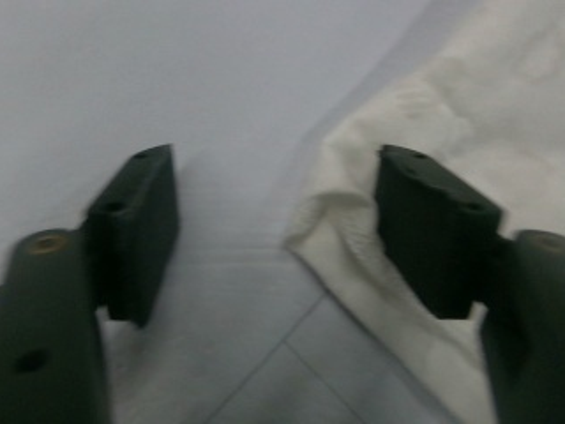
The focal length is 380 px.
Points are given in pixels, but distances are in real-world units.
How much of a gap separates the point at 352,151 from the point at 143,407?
8.7 centimetres

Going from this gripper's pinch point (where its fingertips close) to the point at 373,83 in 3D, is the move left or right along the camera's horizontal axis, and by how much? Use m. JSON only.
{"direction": "right", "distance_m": 0.031}

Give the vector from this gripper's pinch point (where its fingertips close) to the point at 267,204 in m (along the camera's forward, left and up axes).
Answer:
(-0.001, 0.000, -0.002)

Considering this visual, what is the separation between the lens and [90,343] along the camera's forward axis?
0.048 metres

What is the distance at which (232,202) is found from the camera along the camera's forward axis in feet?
0.350

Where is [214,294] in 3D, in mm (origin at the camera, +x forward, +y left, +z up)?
(101, 18, -22)

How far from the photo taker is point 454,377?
0.331 feet

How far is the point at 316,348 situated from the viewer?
0.101 meters

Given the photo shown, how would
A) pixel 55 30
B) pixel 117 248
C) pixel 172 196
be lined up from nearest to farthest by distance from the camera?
pixel 117 248
pixel 172 196
pixel 55 30

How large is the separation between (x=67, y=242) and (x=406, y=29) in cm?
11.2

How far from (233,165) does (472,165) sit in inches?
2.65

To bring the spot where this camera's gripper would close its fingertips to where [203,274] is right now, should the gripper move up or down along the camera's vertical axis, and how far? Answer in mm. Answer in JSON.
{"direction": "down", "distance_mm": 21}

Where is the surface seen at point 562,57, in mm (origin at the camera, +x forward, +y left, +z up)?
(123, -85, 47)

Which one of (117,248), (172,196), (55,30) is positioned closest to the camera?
(117,248)

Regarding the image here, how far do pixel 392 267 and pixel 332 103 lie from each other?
0.162 feet

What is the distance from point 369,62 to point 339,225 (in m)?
0.050

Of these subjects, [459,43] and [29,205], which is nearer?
[29,205]

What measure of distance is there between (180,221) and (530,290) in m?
0.079

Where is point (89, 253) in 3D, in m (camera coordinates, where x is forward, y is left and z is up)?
(0.066, 0.035, -0.007)

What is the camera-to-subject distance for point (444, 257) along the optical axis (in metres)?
0.075

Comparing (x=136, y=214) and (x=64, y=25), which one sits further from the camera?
(x=64, y=25)

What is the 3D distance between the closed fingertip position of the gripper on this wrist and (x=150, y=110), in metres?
0.043

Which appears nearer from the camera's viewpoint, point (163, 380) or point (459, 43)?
point (163, 380)

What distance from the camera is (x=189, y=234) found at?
0.104 metres

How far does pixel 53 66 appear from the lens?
11.0cm

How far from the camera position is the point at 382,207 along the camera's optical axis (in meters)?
0.096

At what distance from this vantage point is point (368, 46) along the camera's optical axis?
117mm
